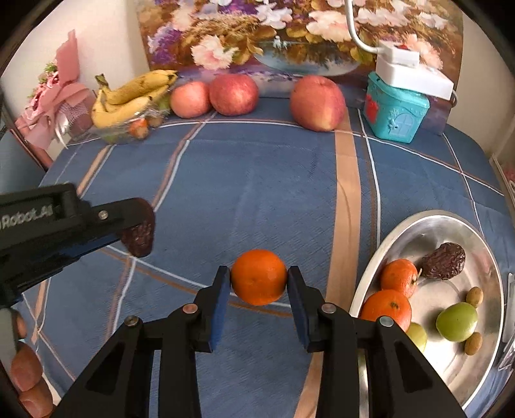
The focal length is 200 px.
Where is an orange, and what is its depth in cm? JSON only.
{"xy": [258, 273], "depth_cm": 11.1}
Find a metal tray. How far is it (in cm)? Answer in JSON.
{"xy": [419, 234], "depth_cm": 13.5}
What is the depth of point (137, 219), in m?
0.10
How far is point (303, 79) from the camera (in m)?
0.20
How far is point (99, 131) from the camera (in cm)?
26.4
